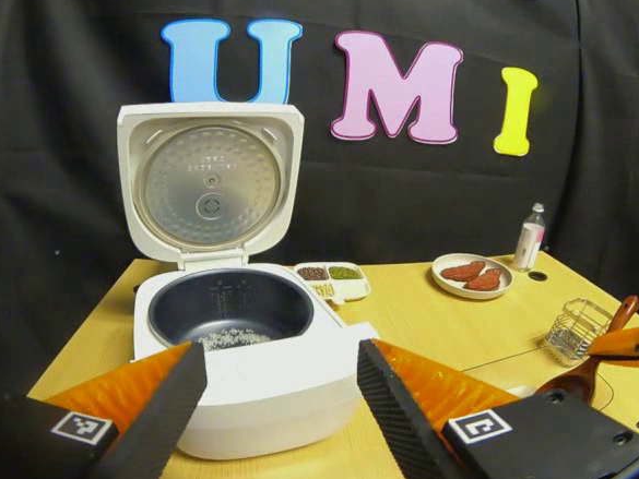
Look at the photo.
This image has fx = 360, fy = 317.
**Q: distance between the white open rice cooker at (251, 355) and point (352, 212)?**
64.7cm

**need distance the light wooden bench at (415, 312) to point (226, 446)**
48.8cm

**Estimate the true distance between point (154, 184) and point (64, 180).**
52.4cm

**The white open rice cooker at (251, 355) is less than 10cm from camera, true? Return a boolean.**
false

**Tell which is farther away: the light wooden bench at (415, 312) or point (226, 446).**
the light wooden bench at (415, 312)

**Would you say point (154, 184) or point (352, 212) is farther from the camera?**
point (352, 212)

**How far is point (64, 180) from where the picture was taken?**
69.6cm

